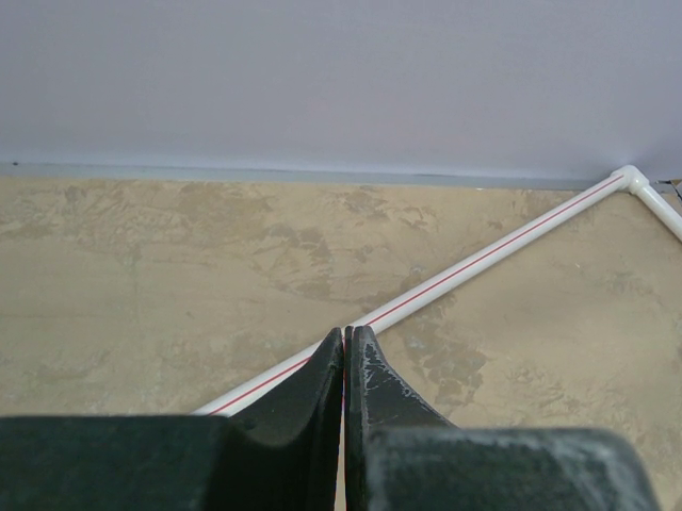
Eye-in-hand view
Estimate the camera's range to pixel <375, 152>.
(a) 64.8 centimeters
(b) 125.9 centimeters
(a)
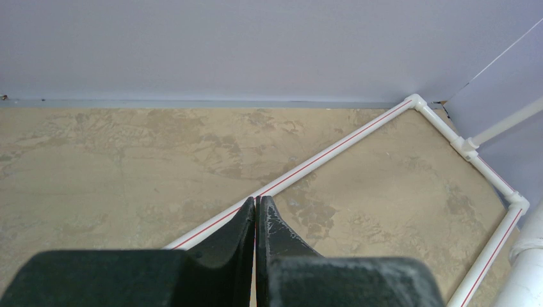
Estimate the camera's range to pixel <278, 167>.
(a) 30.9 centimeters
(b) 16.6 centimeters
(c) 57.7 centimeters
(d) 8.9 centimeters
(c)
